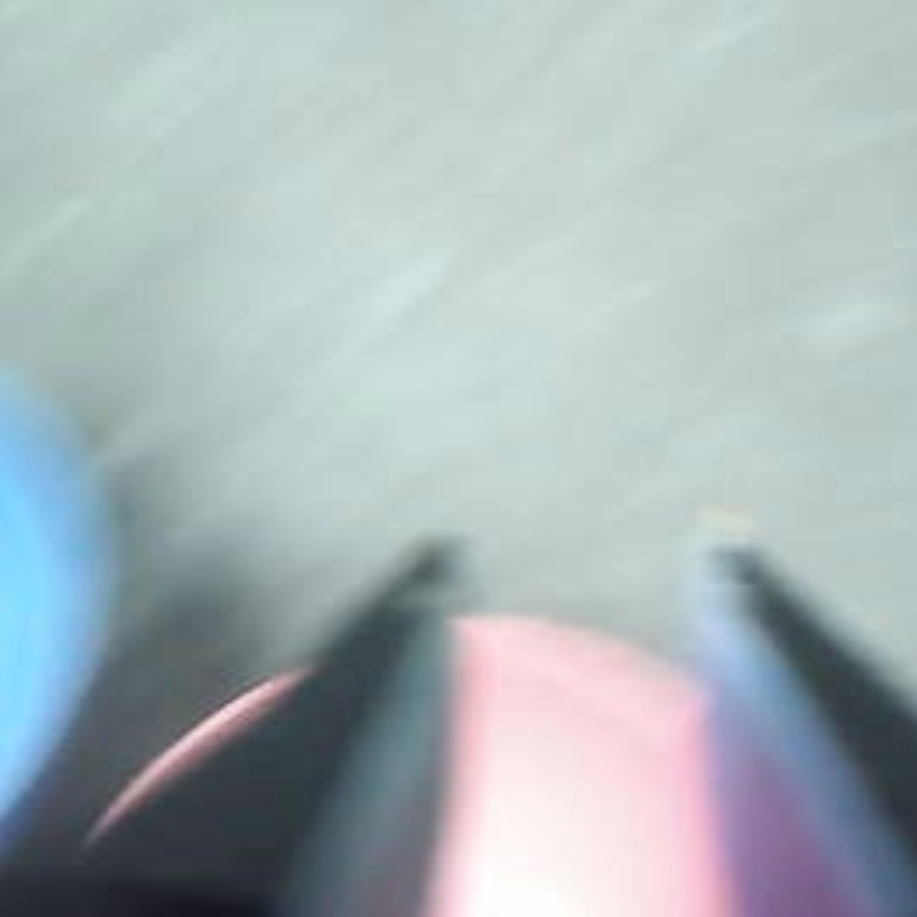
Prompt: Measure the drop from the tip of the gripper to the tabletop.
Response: 26.4 cm

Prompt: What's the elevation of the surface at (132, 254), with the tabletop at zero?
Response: 0.0 cm

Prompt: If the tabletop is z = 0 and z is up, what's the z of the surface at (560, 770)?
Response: 3.0 cm

